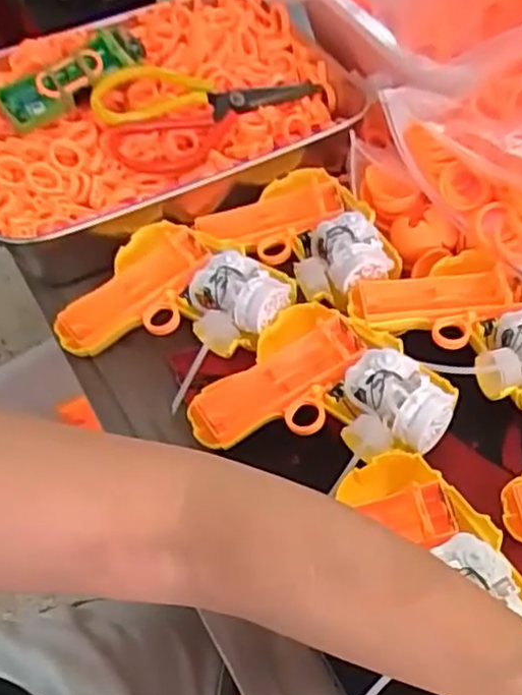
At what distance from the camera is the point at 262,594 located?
260 mm

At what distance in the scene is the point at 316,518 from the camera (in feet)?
0.843

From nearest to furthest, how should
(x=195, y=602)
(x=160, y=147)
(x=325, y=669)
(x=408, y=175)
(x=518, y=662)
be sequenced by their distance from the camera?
1. (x=518, y=662)
2. (x=195, y=602)
3. (x=325, y=669)
4. (x=408, y=175)
5. (x=160, y=147)

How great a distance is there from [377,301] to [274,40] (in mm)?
297

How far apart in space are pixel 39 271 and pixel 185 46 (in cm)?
24.3

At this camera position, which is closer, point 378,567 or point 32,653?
point 378,567

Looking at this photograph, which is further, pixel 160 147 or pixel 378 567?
pixel 160 147

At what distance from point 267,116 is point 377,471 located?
332 millimetres

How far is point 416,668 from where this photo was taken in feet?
0.797

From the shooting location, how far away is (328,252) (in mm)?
512

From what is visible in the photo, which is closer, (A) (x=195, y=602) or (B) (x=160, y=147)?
(A) (x=195, y=602)

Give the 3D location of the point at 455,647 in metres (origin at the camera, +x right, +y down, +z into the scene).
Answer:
(0.071, 0.110, 0.231)

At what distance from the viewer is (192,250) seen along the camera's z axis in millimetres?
523

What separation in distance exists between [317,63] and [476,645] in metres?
0.534

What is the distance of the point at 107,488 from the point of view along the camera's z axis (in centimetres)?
25.5

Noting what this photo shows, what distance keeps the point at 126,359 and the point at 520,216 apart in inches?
11.25

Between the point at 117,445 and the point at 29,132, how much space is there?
0.389m

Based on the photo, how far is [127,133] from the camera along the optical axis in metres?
0.592

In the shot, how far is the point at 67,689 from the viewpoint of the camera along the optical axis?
1.422 feet

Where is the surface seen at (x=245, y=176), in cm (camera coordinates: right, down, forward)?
(-0.7, -11.8, 56.4)

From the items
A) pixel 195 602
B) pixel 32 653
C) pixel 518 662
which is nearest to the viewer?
pixel 518 662

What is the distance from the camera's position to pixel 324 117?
620 millimetres

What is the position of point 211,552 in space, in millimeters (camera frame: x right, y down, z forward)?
(-19, 79, 260)
